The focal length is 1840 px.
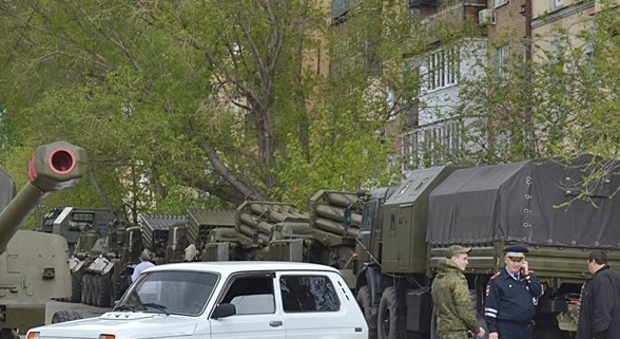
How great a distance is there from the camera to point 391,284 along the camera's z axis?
29.5m

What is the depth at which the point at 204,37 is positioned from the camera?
46.3 metres

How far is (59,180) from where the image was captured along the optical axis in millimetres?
15675

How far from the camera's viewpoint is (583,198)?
80.2ft

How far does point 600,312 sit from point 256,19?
98.6 feet

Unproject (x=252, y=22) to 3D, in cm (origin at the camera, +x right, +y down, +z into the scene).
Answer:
(-145, -372, 4698)

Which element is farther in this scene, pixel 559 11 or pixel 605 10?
pixel 559 11

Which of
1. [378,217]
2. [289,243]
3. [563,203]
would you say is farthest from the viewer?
[289,243]

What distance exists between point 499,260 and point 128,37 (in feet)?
88.1

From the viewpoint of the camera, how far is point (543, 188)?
24.7m

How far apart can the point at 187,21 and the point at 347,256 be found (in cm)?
1513

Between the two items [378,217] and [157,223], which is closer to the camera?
[378,217]

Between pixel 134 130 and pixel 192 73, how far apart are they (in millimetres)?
2221

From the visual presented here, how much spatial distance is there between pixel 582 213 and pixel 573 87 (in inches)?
193

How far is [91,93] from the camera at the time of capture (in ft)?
160

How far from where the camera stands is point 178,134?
4732 cm

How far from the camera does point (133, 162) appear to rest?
158 feet

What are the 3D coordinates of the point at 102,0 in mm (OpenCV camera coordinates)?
(-5388, -4391, 48491)

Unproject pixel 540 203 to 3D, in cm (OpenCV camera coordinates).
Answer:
(309, 45, 2460)

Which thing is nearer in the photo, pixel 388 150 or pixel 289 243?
pixel 289 243

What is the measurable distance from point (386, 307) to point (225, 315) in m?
13.1

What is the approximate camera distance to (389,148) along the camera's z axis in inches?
1747

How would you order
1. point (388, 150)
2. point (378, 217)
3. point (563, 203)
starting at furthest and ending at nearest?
point (388, 150) > point (378, 217) > point (563, 203)
